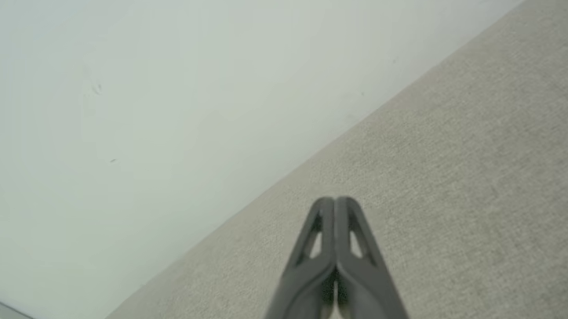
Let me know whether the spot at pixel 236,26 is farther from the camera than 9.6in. Yes.
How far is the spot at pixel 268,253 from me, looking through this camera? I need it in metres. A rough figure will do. I'd estimate 0.37m.
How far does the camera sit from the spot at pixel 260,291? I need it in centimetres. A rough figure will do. It's 33cm away.
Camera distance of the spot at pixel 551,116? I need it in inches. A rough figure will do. 9in, roughly.
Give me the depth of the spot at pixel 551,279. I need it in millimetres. Roughly 156mm from the viewpoint.
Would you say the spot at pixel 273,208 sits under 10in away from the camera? No.
